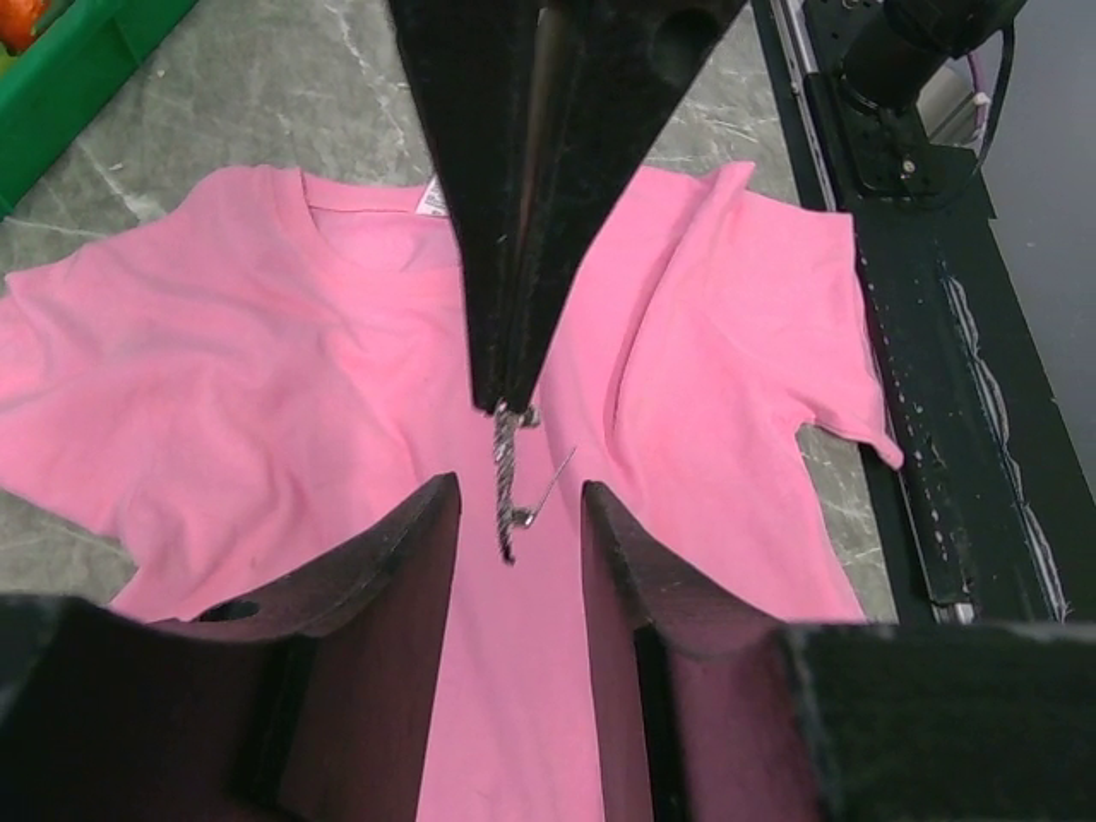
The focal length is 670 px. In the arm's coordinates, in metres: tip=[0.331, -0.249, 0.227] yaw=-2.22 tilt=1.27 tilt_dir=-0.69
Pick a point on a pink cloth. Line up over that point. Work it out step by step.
Pink cloth: at (233, 377)
Going straight down, the gripper lands at: (519, 494)
Gap right in the image ~ -0.141 m
Gap up in the image ~ 0.113 m
Image right, in the arm's axes = (cos(yaw), sin(yaw)) = (cos(-2.22), sin(-2.22)) = (-0.605, -0.797)
Image up, in the arm's axes = (-sin(yaw), cos(yaw)) = (0.797, -0.605)
Move = gap right * image right + gap up * image up = -0.141 * (-0.605, -0.797) + 0.113 * (0.797, -0.605) = (0.175, 0.044) m
New position = tip + move = (0.331, -0.249) + (0.175, 0.044) = (0.506, -0.205) m
Distance to move = sqrt(0.175**2 + 0.044**2) = 0.180 m
Lined up before moving (within 0.02 m)? 0.180 >= 0.02, so no
